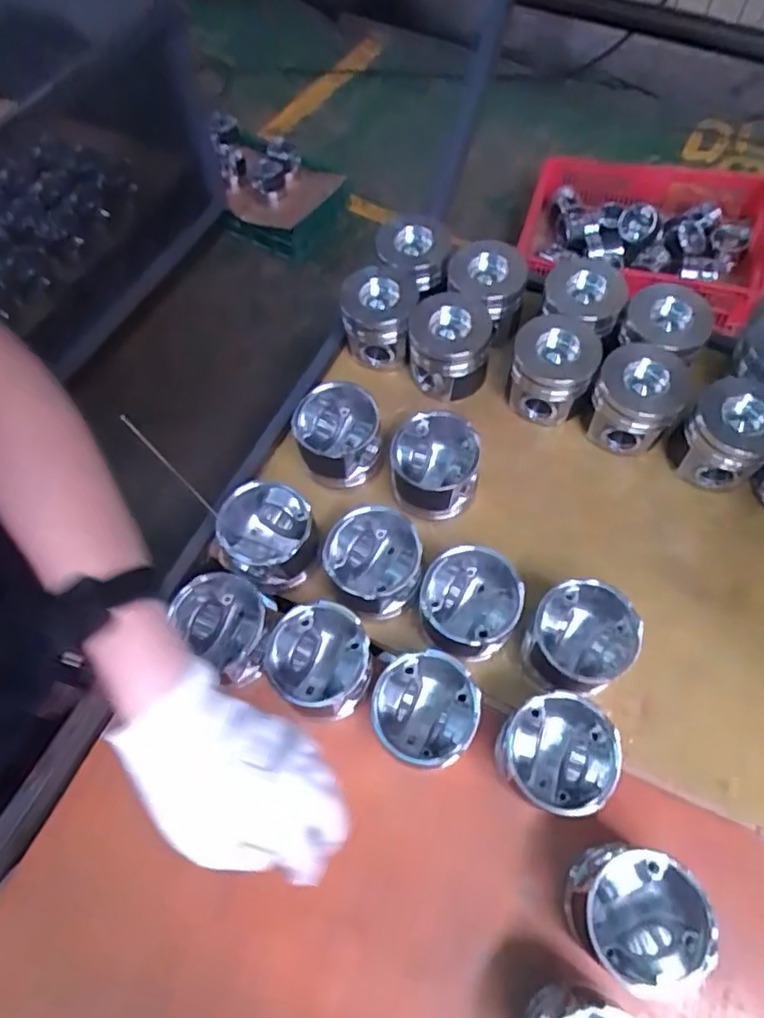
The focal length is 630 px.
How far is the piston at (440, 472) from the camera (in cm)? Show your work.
Opposite edges: (434, 410), (434, 520)
Real size ≈ 12.1 cm
Size in pixels = 520 - 410 = 110 px
Distance = focal length * real size / size in pixels = 630 * 12.1 / 110 = 69.3 cm
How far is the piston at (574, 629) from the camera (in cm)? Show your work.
Opposite edges: (523, 636), (643, 636)
Real size ≈ 11.4 cm
Size in pixels = 643 - 523 = 120 px
Distance = focal length * real size / size in pixels = 630 * 11.4 / 120 = 59.9 cm
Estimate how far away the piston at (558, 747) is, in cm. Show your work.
Opposite edges: (494, 754), (622, 754)
Real size ≈ 11.5 cm
Size in pixels = 622 - 494 = 128 px
Distance = focal length * real size / size in pixels = 630 * 11.5 / 128 = 56.6 cm
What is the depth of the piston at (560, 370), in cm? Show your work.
Opposite edges: (554, 314), (554, 425)
Real size ≈ 13.1 cm
Size in pixels = 425 - 314 = 111 px
Distance = focal length * real size / size in pixels = 630 * 13.1 / 111 = 74.4 cm
